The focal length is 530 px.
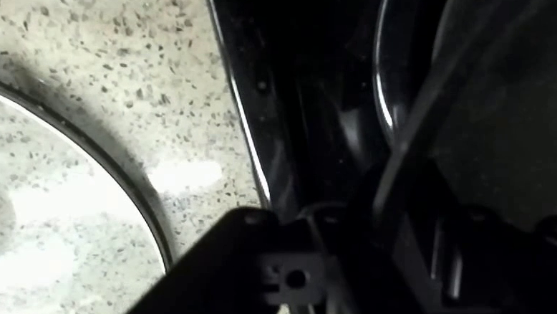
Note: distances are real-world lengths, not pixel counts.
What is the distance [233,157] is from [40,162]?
9.4 centimetres

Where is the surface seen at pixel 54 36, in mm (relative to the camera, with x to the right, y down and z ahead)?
(-96, -52, 231)

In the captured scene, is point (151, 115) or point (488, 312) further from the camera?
point (151, 115)

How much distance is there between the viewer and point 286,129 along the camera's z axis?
7.42 inches

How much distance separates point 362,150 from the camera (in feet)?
0.648

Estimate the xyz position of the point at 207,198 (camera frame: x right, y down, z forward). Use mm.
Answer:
(-37, 22, 274)

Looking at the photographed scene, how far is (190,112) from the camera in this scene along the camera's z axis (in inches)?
9.79

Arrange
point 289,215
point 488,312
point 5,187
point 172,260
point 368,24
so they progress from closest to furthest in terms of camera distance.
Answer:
point 488,312 → point 368,24 → point 289,215 → point 5,187 → point 172,260

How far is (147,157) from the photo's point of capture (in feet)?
0.859

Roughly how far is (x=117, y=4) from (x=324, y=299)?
6.33 inches

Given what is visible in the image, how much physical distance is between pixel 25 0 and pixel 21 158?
0.079 metres

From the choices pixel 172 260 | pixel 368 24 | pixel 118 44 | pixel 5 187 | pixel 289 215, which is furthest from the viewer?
pixel 172 260

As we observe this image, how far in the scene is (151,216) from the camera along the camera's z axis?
0.275 m

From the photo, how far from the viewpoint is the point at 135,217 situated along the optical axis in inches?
11.02

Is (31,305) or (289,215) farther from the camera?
(31,305)

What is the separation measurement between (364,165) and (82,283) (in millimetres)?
190

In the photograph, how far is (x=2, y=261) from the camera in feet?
0.971

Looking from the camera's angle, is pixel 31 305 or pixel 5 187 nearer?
pixel 5 187

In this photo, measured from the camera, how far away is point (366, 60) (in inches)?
7.20

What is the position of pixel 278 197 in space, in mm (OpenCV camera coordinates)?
(0, 15, 201)

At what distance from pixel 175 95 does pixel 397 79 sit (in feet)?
0.360

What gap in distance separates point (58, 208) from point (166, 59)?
4.06 inches

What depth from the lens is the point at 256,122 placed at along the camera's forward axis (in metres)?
0.186
